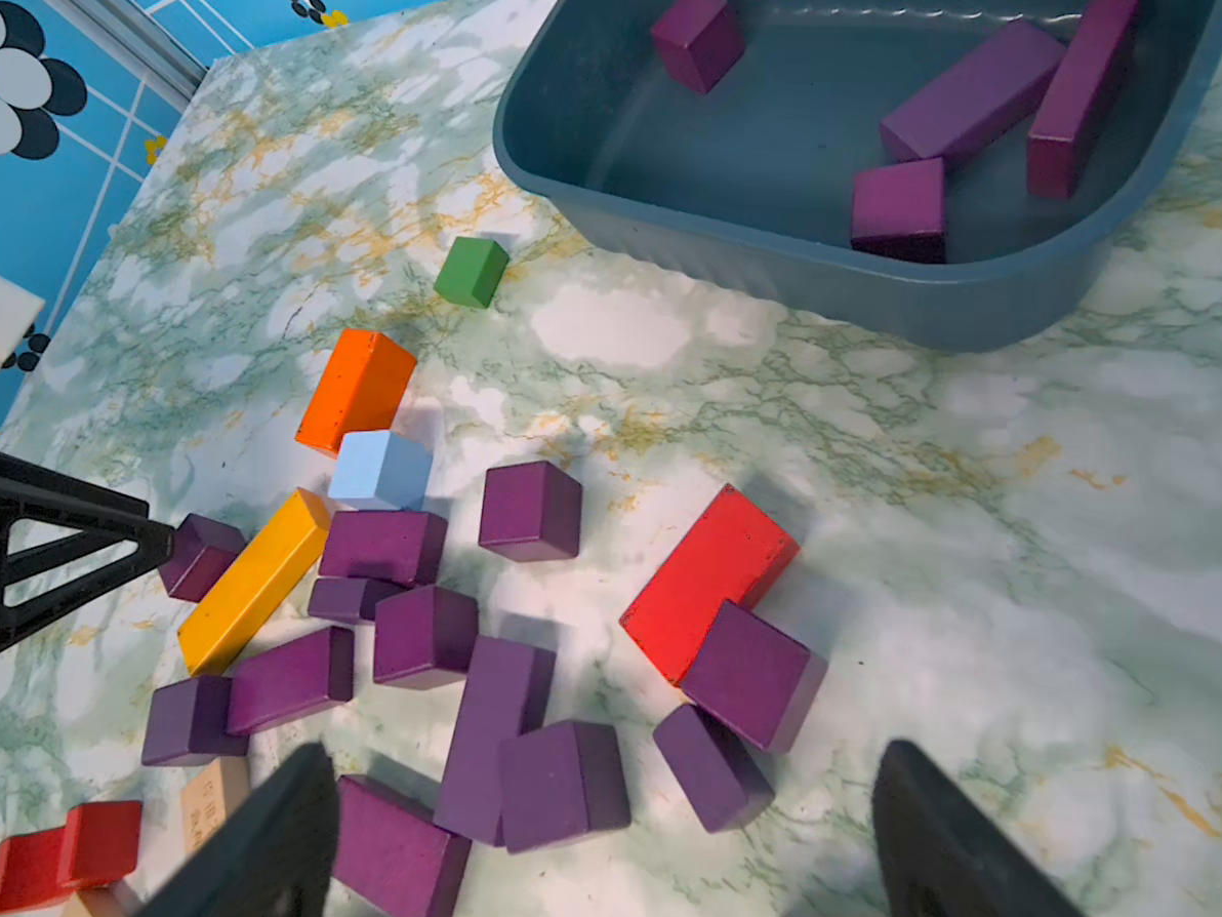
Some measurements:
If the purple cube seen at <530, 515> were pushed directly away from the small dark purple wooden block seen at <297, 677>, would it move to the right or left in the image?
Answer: Right.
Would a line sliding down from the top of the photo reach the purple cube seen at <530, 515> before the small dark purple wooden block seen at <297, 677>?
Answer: Yes.
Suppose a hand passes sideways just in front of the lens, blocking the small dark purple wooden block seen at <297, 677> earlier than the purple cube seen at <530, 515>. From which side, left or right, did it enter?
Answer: Left.
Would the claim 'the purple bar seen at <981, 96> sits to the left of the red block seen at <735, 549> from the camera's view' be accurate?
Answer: No.
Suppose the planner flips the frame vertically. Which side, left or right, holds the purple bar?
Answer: Right.
